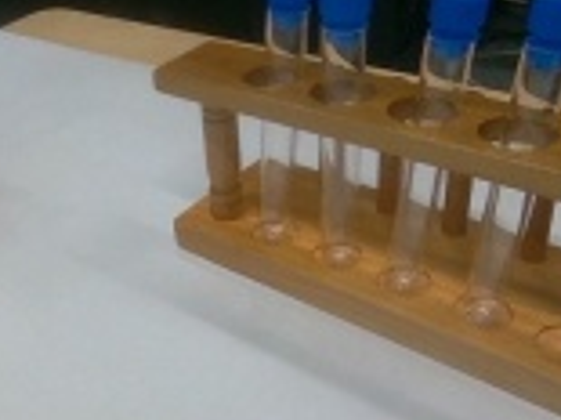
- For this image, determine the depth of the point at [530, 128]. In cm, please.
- Somewhere near 25.4 cm.
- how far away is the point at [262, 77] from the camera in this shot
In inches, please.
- 12.0 in or so.
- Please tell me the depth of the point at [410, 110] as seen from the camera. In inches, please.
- That's 10.8 in.
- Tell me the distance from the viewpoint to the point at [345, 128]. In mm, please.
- About 266 mm from the camera.
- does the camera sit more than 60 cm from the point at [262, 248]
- no
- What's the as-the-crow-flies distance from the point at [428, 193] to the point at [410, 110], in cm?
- Somewhere around 3.0 cm.
